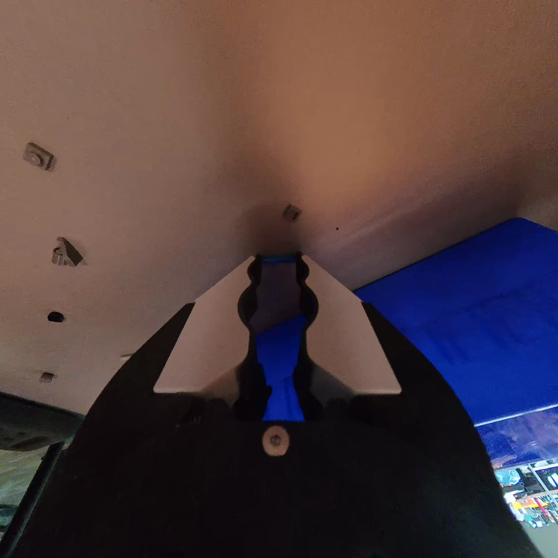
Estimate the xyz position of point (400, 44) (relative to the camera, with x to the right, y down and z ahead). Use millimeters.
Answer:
(49, -94, 94)

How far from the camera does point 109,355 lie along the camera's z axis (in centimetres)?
20.5

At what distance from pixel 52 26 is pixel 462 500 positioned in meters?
0.173

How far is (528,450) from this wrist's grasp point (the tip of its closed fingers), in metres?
0.278

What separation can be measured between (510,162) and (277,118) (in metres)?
0.133

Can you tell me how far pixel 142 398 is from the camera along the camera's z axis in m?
0.061

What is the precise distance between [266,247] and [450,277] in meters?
0.120

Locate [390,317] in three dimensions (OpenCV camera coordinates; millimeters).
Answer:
(72, 25, 152)

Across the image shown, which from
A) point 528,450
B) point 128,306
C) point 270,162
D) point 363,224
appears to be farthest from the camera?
point 528,450

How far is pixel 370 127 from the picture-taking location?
113mm

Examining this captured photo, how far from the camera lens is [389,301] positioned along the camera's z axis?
0.161 meters

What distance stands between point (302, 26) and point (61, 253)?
0.160 metres

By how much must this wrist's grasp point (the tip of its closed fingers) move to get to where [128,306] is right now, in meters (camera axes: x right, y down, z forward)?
(-0.110, 0.035, 0.017)

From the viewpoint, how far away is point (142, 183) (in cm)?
11.7

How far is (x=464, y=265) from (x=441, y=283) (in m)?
0.019

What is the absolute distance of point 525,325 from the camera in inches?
4.37

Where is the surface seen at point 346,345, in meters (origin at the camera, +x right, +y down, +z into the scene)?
(0.022, 0.022, 0.076)

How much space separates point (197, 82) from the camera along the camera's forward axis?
0.095 m

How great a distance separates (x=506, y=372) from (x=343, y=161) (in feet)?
0.403

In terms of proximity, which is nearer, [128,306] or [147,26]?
[147,26]

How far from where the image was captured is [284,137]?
11.1cm

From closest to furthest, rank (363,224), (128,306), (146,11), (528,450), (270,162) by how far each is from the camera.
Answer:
(146,11), (270,162), (363,224), (128,306), (528,450)

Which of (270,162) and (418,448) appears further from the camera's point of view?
(270,162)

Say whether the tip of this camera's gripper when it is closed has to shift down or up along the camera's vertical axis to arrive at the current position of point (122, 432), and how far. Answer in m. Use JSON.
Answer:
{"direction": "down", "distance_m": 0.050}

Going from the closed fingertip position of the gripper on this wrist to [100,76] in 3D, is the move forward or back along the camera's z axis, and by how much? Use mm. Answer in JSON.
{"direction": "back", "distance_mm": 62}

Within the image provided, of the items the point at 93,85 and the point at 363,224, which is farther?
the point at 363,224

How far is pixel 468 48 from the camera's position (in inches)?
3.82
